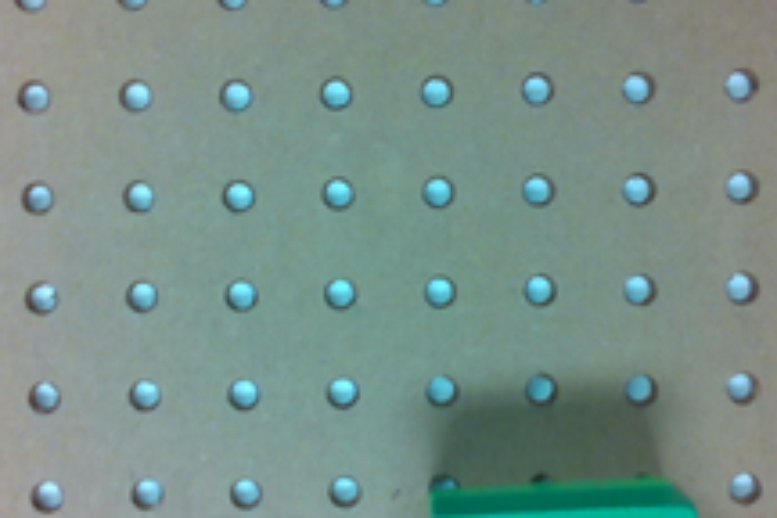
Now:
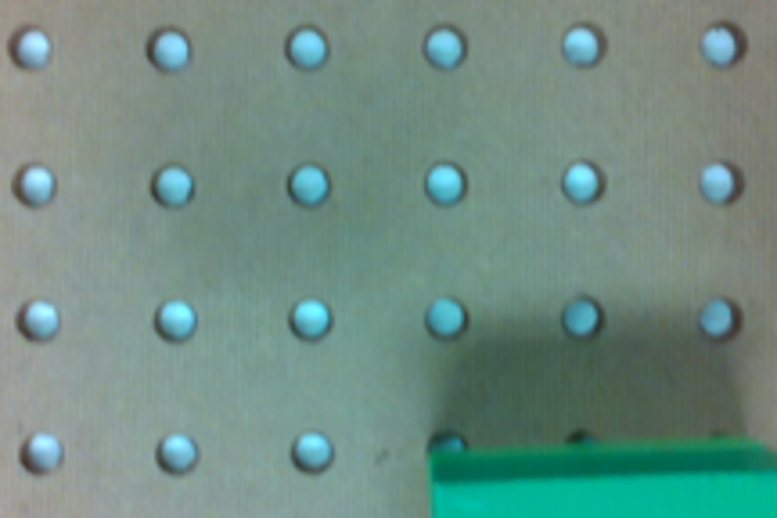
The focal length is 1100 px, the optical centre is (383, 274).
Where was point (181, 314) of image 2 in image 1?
[248, 390]
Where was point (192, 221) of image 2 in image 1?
[255, 321]
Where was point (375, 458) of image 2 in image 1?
[391, 494]
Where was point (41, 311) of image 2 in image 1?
[145, 388]
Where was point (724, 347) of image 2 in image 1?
[645, 410]
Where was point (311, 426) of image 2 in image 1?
[343, 471]
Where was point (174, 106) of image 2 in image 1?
[242, 238]
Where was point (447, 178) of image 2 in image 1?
[441, 287]
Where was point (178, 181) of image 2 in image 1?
[244, 291]
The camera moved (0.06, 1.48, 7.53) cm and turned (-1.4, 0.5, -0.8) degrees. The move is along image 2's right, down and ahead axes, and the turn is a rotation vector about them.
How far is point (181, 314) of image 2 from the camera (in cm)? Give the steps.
Match in image 1: (248, 390)
Lens distortion: small
With the camera's turn undone = (248, 390) rotated by (1.4, -0.5, 0.8) degrees = (237, 361)
Shift in x = 237 − 181 = 56 px
Pixels from centre = 237 − 383 = -146 px
Depth = (focal length × move right − pixels from centre × move ahead) / shift = (1100 × 0.06 − (-146) × 7.53) / 56 = (66 − (-1099.38)) / 56 = 1165.38 / 56 = 20.8 cm
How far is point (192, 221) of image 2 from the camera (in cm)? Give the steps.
Match in image 1: (255, 321)
Lens distortion: small
With the camera's turn undone = (255, 321) rotated by (1.4, -0.5, 0.8) degrees = (245, 292)
Shift in y = 292 − 221 = 71 px
Pixels from centre = 292 − 274 = 18 px
Depth = (focal length × move down − pixels from centre × move ahead) / shift = (1100 × 1.48 − 18 × 7.53) / 71 = (1628 − 135.54) / 71 = 1492.46 / 71 = 21.0 cm
